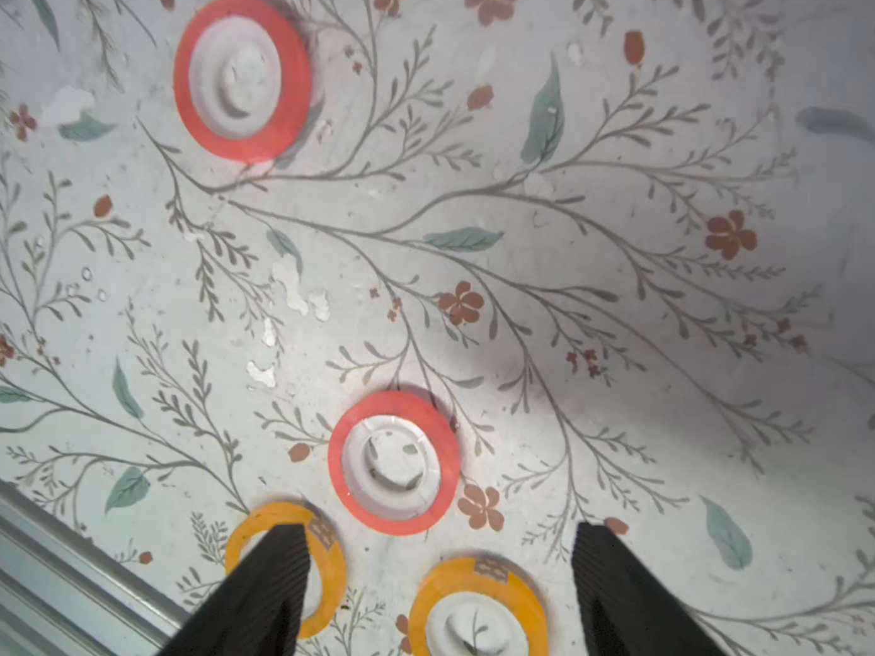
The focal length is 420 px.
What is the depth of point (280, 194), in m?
0.170
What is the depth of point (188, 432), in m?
0.194
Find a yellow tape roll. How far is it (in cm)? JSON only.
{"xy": [466, 576], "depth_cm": 16.4}
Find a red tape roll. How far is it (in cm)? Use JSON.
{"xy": [256, 149], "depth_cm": 16.0}
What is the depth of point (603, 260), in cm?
14.5
